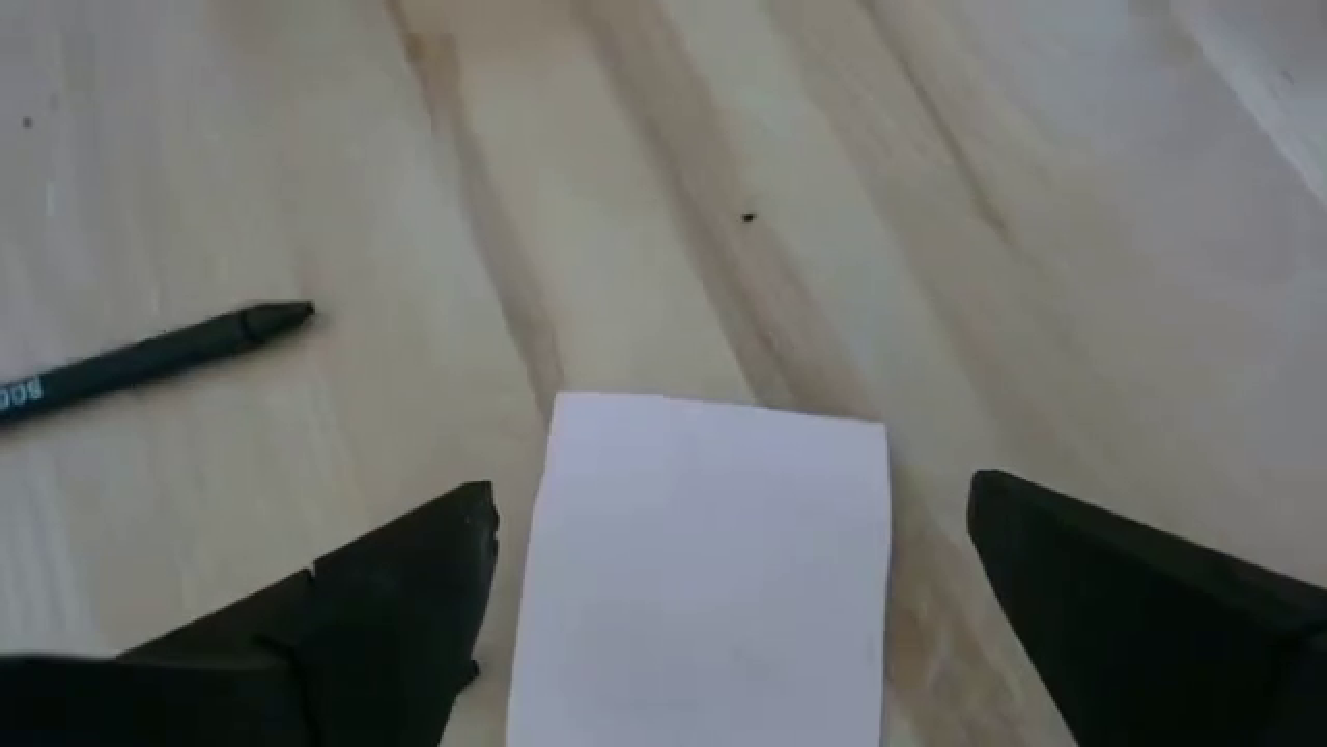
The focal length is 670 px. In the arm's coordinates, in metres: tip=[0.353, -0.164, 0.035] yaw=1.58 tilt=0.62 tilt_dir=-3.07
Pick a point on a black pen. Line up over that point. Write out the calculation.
Black pen: at (237, 333)
Going straight down, the gripper lands at: (724, 516)
Error right in the image: about -0.118 m
Error up in the image: about 0.043 m
Image right, in the arm's axes = (cos(yaw), sin(yaw)) = (cos(1.58), sin(1.58)) = (-0.009, 1.000)
Image up, in the arm's axes = (-sin(yaw), cos(yaw)) = (-1.000, -0.009)
Move = error right * image right + error up * image up = -0.118 * (-0.009, 1.000) + 0.043 * (-1.000, -0.009) = (-0.042, -0.118) m
New position = tip + move = (0.353, -0.164) + (-0.042, -0.118) = (0.311, -0.282) m
Length of the move = sqrt((-0.042)^2 + (-0.118)^2) = 0.125 m
Lined up already (within 0.02 m)? 0.125 >= 0.02, so no
